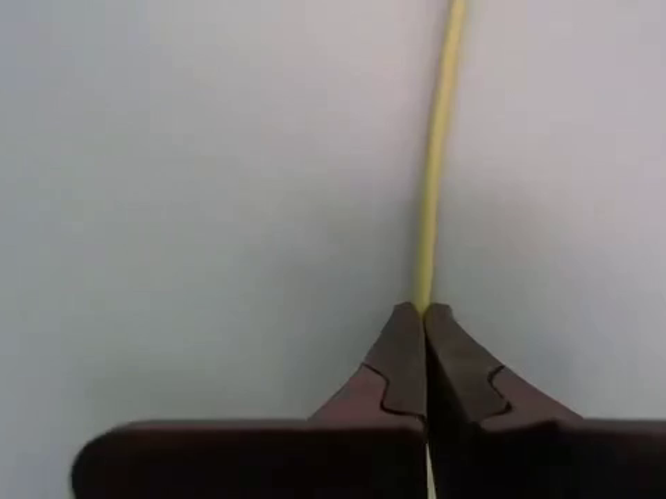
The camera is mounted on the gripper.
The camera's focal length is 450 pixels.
How far does the camera sit from pixel <584, 92> in inches? Reply in plain English. From where the picture was taken, pixel <584, 92> is about 3.7 inches away.
Is pixel <330, 275> in excess of 3 inches from the lens? yes
Of pixel <451, 201> and pixel <47, 370>, which sits deeper in the scene? Reply in plain English. Out of pixel <451, 201> and pixel <47, 370>, the one further from the camera is pixel <47, 370>.
hey which is further back, pixel <419, 355> or pixel <21, 31>
Reply in plain English. Comparing pixel <419, 355> with pixel <21, 31>, the object at greater depth is pixel <21, 31>.
How far does pixel <217, 402> lie from the point of view of this shot in inches? Reply in plain English. Pixel <217, 402> has a depth from the camera of 4.8 inches.
Find the real distance, not the image one, between pixel <330, 275> and pixel <217, 402>. In inches, please. Reply in plain English. Pixel <330, 275> and pixel <217, 402> sit about 1.8 inches from each other.
